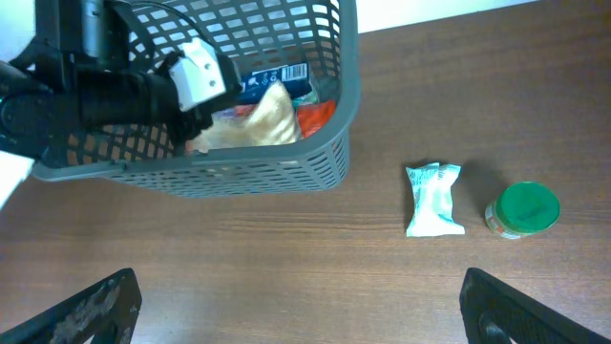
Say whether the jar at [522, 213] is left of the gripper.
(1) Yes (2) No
2
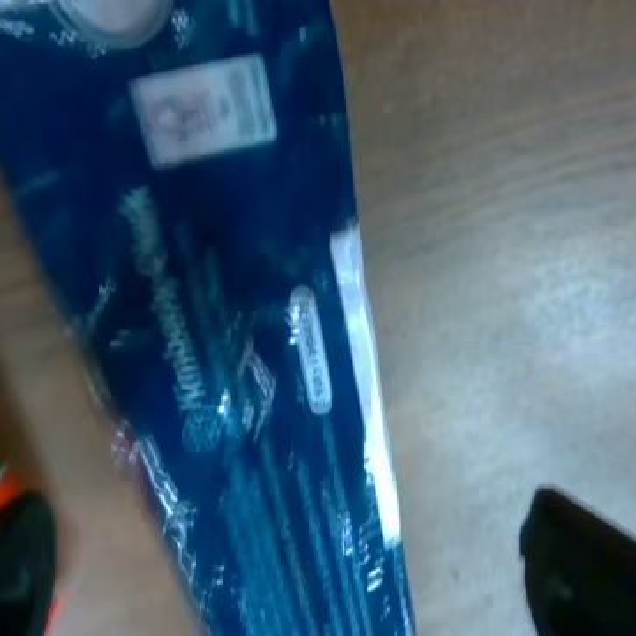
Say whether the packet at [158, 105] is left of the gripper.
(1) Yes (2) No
1
